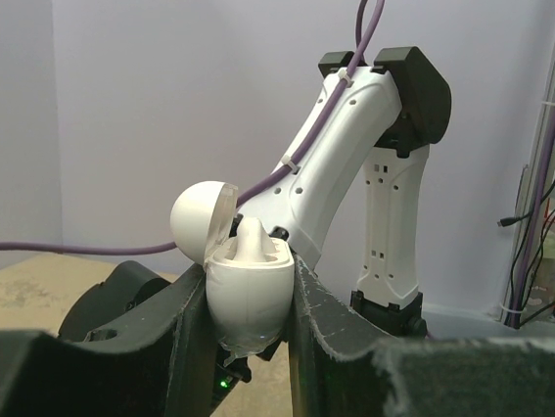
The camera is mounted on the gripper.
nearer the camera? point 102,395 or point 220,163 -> Point 102,395
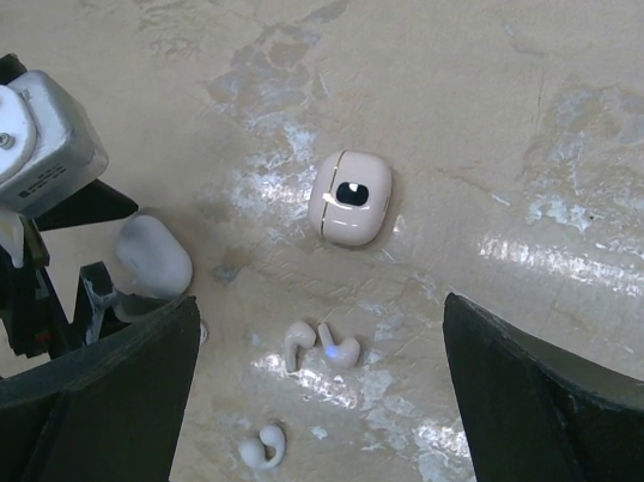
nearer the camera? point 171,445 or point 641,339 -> Point 171,445
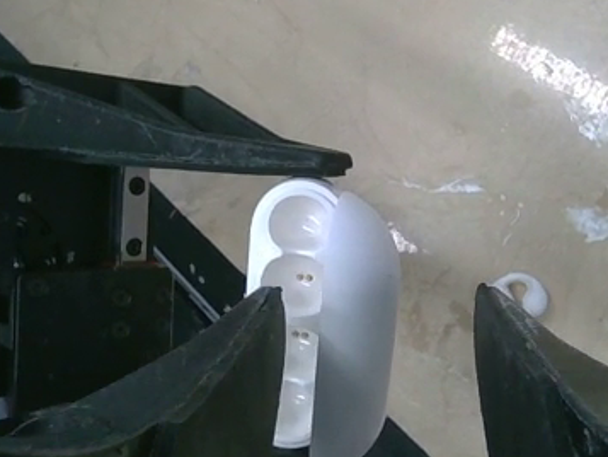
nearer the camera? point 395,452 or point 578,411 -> Point 578,411
